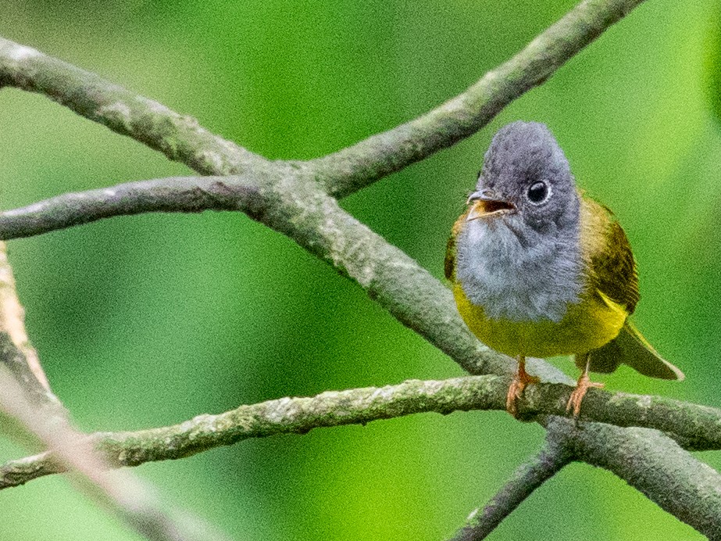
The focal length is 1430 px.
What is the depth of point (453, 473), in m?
0.450
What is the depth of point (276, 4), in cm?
48.6
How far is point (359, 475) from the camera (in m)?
0.447
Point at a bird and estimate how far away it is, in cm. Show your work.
Location: (546, 267)
Opposite edges: (493, 138), (599, 386)
Size in pixels = sqrt((599 - 493)**2 + (386 - 138)**2) = 270 px
Actual size ~ 7.0 cm
Depth = focal length * actual size / size in pixels = 1430 * 7.0 / 270 = 37.1 cm
